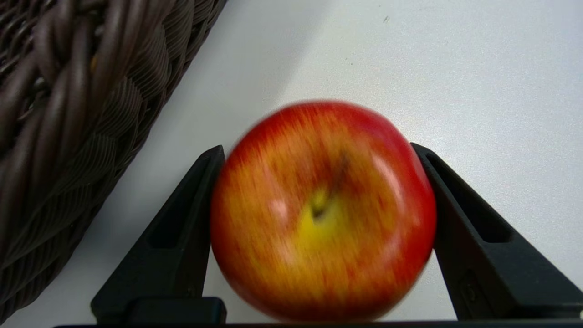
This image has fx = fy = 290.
Operator: How distant is the red apple at [324, 209] from pixel [249, 141]?
Robot: Roughly 2.9 centimetres in a straight line.
Operator: How distant is pixel [256, 237] from pixel [544, 19]?
Robot: Roughly 20.5 centimetres in a straight line.
Operator: How distant is pixel [563, 228] from pixel [403, 254]?
Robot: Roughly 14.1 centimetres in a straight line.
Operator: How distant is pixel [373, 197] from pixel [350, 239]?
Robot: Roughly 1.2 centimetres in a straight line.
Operator: How far does the red apple at [324, 209] lie from the point of view of this shot?
Robot: Close to 7.9 centimetres.
Operator: Need depth of pixel [249, 141] from the camera.
Robot: Depth: 8.5 centimetres.
Operator: I want to know how far pixel [256, 237] is from the camera.
Robot: It's roughly 7.6 centimetres from the lens.
